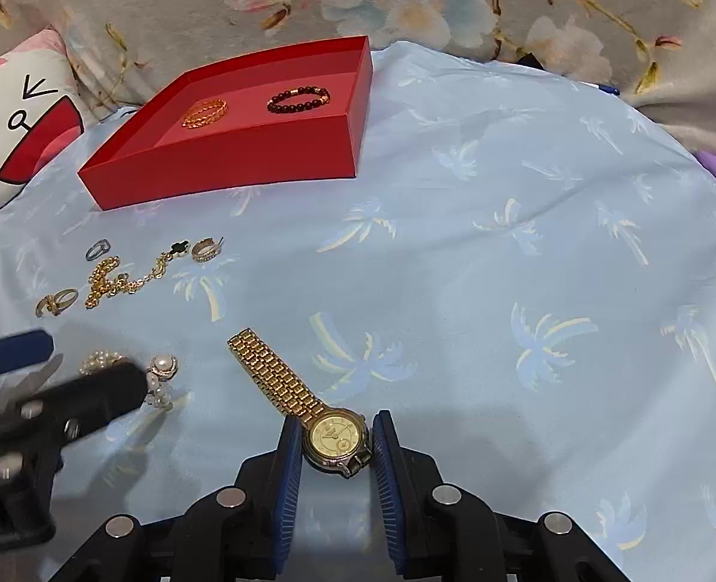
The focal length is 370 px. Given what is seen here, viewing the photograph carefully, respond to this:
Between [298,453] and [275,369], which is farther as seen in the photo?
[275,369]

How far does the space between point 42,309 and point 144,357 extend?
0.128m

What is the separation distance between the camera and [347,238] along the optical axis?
0.206m

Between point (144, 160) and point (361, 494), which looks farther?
point (144, 160)

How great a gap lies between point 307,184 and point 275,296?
4.24 inches

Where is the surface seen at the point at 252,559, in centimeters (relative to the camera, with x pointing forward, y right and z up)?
(5.6, -2.0, -5.1)

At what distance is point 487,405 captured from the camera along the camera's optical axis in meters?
0.128

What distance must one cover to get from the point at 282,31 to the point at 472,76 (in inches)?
11.25

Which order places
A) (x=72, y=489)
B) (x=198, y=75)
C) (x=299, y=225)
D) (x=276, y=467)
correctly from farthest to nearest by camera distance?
(x=198, y=75) → (x=299, y=225) → (x=72, y=489) → (x=276, y=467)

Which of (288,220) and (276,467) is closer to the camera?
(276,467)

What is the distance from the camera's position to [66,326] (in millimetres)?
179

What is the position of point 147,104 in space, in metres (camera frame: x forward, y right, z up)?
(0.333, -0.232, 0.221)

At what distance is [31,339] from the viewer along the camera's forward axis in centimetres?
13.6

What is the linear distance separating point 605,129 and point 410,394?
1.165 ft

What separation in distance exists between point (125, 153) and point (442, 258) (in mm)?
331

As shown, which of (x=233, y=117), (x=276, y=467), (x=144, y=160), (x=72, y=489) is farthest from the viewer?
(x=233, y=117)

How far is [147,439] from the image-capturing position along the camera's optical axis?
126 millimetres

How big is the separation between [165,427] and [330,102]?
0.334 m

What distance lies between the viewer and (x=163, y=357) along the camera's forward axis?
15.3 centimetres

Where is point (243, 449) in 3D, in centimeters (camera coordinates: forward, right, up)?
(12.3, -4.2, -5.8)

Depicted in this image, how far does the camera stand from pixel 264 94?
0.389m

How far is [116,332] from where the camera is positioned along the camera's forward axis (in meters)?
0.171

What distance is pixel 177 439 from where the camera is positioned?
126 millimetres
